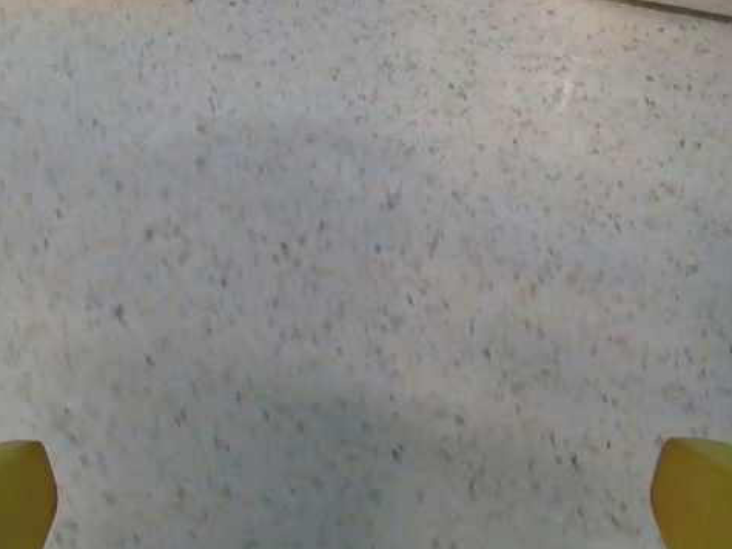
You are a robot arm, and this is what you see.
Estimate how far from the lens the spot at pixel [97, 349] is.
A. 27.0 inches
B. 7.3 inches
C. 14.1 inches
-> B. 7.3 inches
Which one is less deep in the scene, the spot at pixel [529, 400] or the spot at pixel [318, 191]?
A. the spot at pixel [318, 191]
B. the spot at pixel [529, 400]
-> B. the spot at pixel [529, 400]
Identify the one closer to the camera: the spot at pixel [65, 182] or the spot at pixel [382, 451].
A. the spot at pixel [382, 451]
B. the spot at pixel [65, 182]
-> A. the spot at pixel [382, 451]
Any idea how far the spot at pixel [382, 451] is from the spot at pixel [529, 400]?
A. 0.9 inches
B. 1.9 inches
-> B. 1.9 inches
Estimate the distance from the camera to the spot at pixel [37, 158].
A. 5.1 inches
B. 8.7 inches
-> B. 8.7 inches
Does the gap between the lens and the spot at pixel [281, 96] exceed 5 inches?
A. Yes
B. No
-> A. Yes
